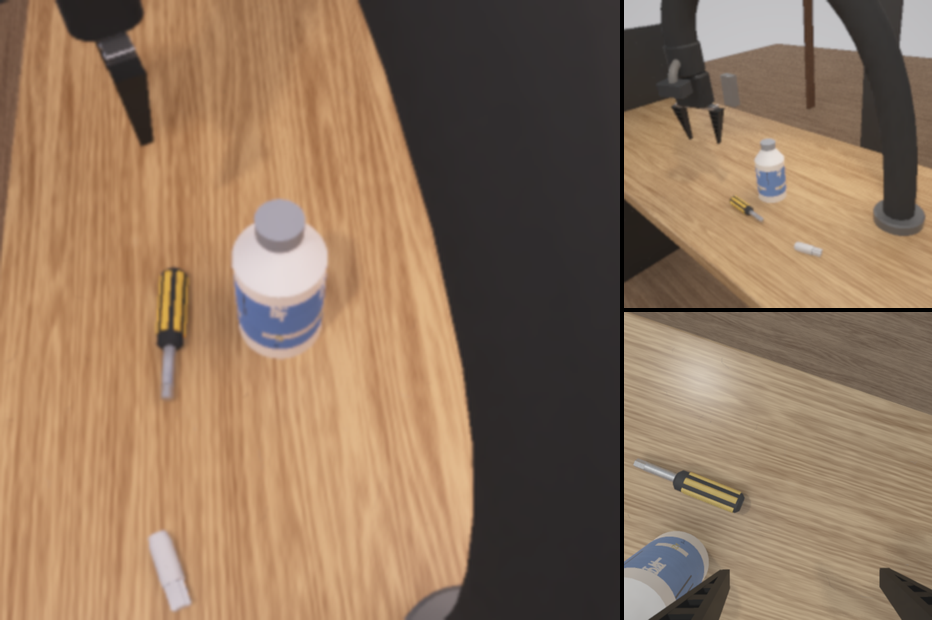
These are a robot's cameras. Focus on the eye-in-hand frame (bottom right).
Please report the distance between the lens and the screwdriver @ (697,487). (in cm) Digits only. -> 23.1
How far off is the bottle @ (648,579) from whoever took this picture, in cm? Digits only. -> 17.2
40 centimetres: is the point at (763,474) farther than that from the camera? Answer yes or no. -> no
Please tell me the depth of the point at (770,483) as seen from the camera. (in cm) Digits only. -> 24.9
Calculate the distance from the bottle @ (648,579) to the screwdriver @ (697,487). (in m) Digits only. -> 0.081
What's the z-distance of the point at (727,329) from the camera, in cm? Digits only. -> 95.3
